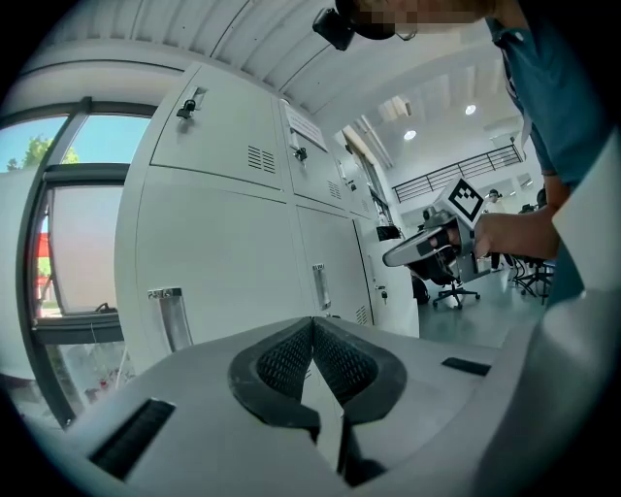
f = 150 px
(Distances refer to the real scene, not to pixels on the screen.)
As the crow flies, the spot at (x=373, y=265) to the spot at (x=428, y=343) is 59.6 cm.
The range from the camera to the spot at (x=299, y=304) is 29.0 cm.
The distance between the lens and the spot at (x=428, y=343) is 5.3 cm.
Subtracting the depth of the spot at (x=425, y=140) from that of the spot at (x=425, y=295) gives -198.6 cm.
